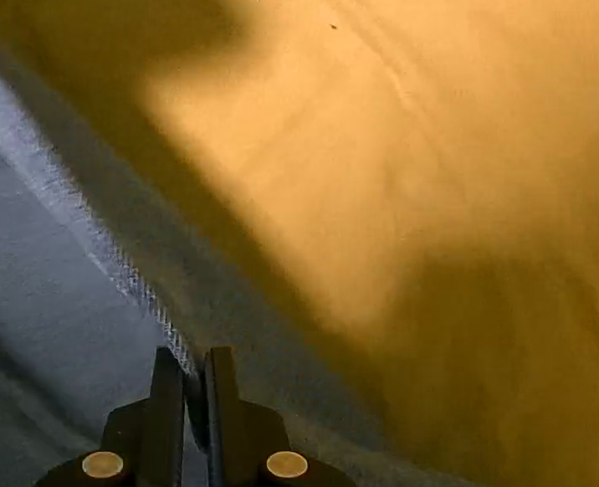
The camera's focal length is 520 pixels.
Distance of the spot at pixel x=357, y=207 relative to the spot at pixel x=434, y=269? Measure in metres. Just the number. 0.039
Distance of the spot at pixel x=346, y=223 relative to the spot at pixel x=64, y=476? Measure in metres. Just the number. 0.147
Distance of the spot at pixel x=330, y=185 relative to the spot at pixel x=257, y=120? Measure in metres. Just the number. 0.036
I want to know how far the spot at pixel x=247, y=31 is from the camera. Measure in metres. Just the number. 0.192
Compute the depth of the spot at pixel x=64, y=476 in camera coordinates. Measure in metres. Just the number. 0.065
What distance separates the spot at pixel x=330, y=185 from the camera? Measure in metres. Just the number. 0.196
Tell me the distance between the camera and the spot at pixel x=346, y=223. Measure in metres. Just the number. 0.197
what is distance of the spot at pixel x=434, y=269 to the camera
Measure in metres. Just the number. 0.201
